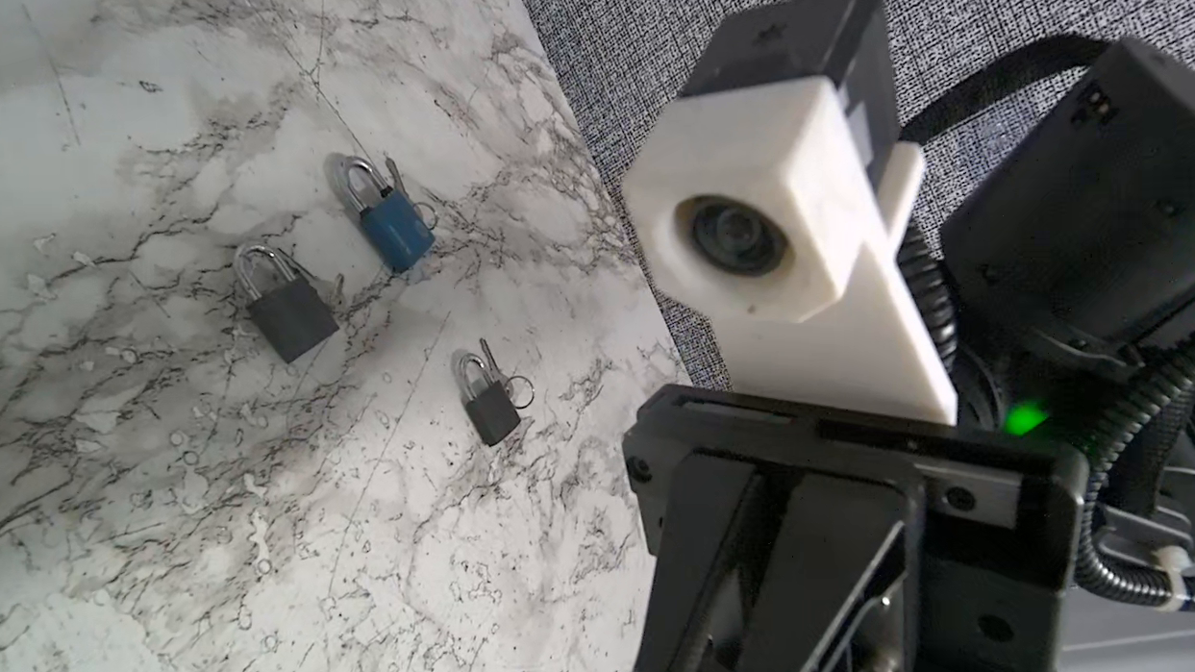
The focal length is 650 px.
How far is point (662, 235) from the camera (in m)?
0.111
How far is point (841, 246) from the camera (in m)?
0.102
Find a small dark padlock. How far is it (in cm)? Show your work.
Pixel: (490, 407)
Edge pixels: (471, 351), (516, 428)
Size in pixels = sqrt((516 - 471)^2 + (428 - 351)^2) = 89 px
Real size ≈ 5.2 cm
Depth = focal length * real size / size in pixels = 650 * 5.2 / 89 = 38.0 cm
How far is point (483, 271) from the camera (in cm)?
43.9
